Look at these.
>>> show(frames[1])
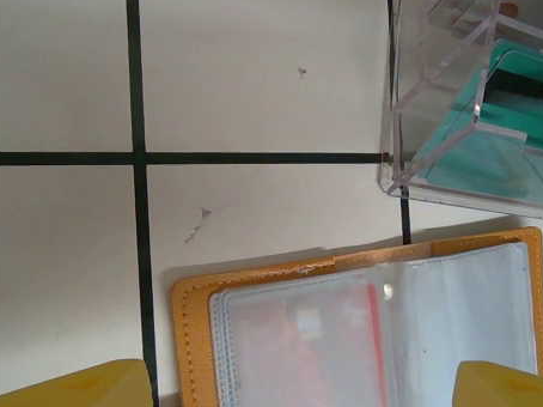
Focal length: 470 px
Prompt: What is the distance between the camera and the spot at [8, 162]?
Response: About 138 mm

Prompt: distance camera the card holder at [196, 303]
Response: About 152 mm

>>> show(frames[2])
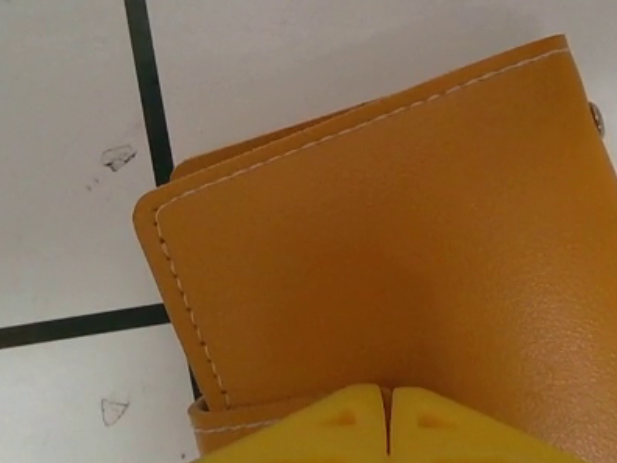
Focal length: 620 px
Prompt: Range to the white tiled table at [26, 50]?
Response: About 118 mm

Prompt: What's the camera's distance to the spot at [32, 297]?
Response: About 123 mm

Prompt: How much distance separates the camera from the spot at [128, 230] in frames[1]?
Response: About 148 mm

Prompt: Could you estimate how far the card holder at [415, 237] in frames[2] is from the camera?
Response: About 94 mm

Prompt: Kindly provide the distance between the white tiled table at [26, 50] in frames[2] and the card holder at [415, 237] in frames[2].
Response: About 80 mm

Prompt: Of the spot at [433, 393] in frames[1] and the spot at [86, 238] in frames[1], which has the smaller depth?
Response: The spot at [86, 238] in frames[1]

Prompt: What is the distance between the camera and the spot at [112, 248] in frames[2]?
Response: About 120 mm

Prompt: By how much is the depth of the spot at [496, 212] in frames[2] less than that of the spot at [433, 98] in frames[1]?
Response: 72 mm

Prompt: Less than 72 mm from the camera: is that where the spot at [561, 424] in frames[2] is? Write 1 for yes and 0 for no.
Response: 0

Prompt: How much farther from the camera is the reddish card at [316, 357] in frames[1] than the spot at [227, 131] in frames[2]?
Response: 49 mm

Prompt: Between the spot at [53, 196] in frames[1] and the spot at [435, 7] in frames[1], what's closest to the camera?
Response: The spot at [53, 196] in frames[1]

